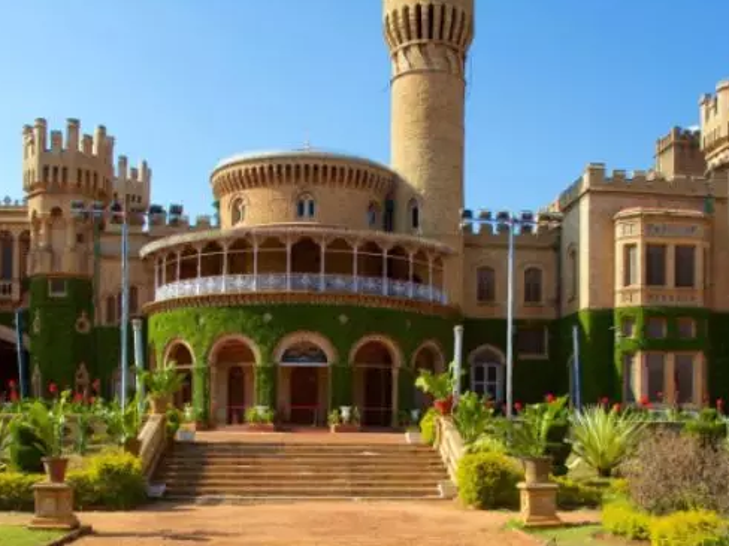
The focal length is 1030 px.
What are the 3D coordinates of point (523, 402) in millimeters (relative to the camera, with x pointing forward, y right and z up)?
(44340, 6922, -5609)

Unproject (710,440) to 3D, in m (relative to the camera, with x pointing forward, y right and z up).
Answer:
(24.09, 8.27, -4.01)

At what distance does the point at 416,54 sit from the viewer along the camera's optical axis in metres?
44.2

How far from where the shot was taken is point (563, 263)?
44999 mm

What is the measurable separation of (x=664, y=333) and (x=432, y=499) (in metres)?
18.4

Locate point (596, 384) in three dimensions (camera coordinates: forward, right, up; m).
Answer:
(40.90, 9.35, -4.47)

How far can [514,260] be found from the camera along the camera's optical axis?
45.7 meters

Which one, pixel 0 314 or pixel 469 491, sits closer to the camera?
pixel 469 491

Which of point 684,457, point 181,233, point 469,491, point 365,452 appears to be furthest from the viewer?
point 181,233

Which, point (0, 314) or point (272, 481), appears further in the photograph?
point (0, 314)

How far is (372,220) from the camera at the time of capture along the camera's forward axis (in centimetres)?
4399

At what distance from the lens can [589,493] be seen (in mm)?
21958

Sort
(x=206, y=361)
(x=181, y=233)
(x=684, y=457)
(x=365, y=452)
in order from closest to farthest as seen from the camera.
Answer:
(x=684, y=457) → (x=365, y=452) → (x=206, y=361) → (x=181, y=233)

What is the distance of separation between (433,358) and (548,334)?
7.32 m

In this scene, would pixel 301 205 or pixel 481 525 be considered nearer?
pixel 481 525

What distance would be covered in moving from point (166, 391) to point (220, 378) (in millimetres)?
8488

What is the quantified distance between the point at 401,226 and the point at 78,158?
564 inches

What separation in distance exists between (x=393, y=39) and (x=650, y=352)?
1729cm

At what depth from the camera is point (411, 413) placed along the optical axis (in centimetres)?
3688

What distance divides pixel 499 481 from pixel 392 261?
20366 millimetres

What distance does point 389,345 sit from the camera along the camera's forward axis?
125 feet

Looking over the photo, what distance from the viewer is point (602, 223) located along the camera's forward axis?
41.5 m

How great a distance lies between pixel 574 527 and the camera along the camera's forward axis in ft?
61.4
